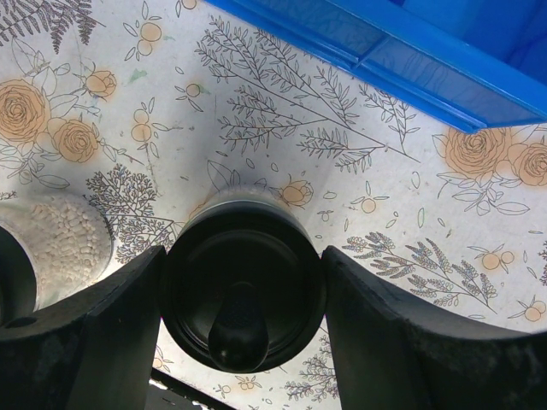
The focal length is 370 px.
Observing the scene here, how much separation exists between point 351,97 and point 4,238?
0.198 metres

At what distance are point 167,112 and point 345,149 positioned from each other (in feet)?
0.374

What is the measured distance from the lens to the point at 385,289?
0.324ft

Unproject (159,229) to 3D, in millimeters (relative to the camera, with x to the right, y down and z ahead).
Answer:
(-75, 16, 236)

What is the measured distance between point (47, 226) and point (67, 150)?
0.219 feet

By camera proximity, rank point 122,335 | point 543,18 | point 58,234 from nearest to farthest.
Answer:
1. point 122,335
2. point 58,234
3. point 543,18

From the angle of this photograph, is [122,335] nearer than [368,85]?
Yes

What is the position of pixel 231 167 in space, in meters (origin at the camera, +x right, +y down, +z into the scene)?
(-0.027, -0.024, 0.233)

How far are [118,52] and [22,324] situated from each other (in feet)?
0.641

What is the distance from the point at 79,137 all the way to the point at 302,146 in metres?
0.141

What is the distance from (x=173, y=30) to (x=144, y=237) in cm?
13.0

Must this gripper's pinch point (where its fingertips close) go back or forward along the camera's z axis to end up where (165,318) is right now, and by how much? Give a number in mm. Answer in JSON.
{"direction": "back", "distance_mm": 20}

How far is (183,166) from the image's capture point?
0.232 metres

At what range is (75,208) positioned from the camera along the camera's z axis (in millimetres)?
211

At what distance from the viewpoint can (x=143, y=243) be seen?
237 mm

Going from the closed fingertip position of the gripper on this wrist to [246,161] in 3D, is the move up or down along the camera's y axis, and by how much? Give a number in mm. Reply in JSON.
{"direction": "up", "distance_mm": 48}

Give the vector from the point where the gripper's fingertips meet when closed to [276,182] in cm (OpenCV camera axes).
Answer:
(1.4, -3.4, 8.8)

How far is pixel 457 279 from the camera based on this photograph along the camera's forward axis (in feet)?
0.824

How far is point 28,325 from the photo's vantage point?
0.224 ft

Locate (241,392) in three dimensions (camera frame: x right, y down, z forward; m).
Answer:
(-0.023, 0.130, 0.253)

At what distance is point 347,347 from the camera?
0.363 feet

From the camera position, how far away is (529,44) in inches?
8.54

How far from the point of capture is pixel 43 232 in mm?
171

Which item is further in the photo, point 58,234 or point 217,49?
point 217,49

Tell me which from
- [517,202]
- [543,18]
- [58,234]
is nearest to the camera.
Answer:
[58,234]

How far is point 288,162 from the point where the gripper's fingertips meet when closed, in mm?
101

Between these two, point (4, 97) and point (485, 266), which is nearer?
point (4, 97)
